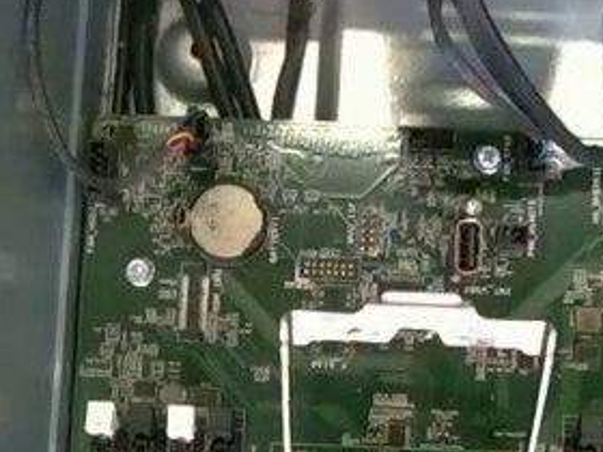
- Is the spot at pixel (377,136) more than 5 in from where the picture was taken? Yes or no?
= yes
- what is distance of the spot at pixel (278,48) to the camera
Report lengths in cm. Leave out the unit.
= 26.8
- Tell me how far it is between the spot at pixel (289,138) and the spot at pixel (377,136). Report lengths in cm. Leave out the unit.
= 2.5
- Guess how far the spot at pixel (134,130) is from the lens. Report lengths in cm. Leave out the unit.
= 24.8
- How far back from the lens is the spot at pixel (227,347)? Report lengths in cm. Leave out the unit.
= 23.4
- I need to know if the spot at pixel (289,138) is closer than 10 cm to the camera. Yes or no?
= no
